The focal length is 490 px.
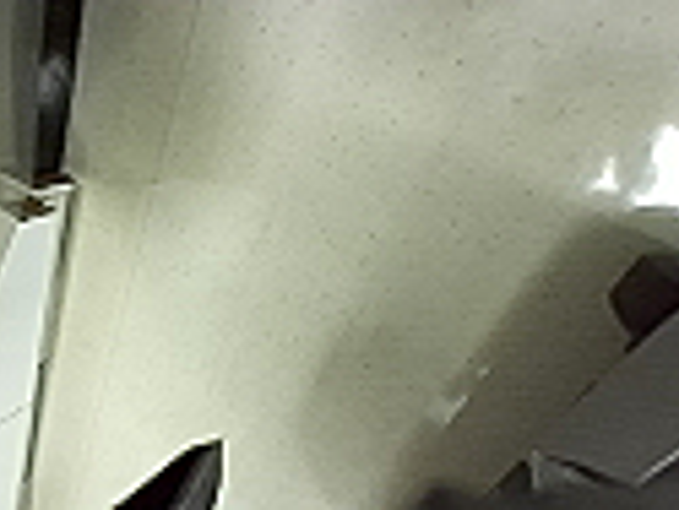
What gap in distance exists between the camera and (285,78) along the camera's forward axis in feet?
2.124

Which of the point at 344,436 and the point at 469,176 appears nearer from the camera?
the point at 469,176

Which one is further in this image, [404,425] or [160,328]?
[160,328]

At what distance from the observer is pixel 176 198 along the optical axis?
0.777 meters

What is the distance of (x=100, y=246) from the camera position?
877 mm

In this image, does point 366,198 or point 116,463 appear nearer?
point 366,198

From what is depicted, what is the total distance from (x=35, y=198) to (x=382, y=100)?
2.006 ft

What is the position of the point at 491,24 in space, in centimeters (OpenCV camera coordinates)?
(16.3, -24.9, 53.8)

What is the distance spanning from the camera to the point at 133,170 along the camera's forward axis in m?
0.795

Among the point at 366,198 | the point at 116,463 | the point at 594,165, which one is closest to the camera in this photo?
the point at 594,165

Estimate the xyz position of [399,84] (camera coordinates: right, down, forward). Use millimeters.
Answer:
(71, -206, 593)

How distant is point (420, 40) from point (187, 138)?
373mm

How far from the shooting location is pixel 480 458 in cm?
70.0

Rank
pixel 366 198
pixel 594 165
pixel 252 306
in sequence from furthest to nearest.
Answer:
1. pixel 252 306
2. pixel 366 198
3. pixel 594 165

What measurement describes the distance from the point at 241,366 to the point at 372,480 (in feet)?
0.928

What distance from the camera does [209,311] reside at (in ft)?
2.694

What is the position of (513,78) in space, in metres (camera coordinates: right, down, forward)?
(0.188, -0.193, 0.545)

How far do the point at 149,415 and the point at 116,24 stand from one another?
0.725m

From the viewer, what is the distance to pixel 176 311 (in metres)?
0.850

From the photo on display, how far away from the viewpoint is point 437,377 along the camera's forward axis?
2.267 feet

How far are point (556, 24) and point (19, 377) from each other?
113.1 centimetres

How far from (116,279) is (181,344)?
0.176 meters

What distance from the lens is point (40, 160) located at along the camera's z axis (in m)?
0.825
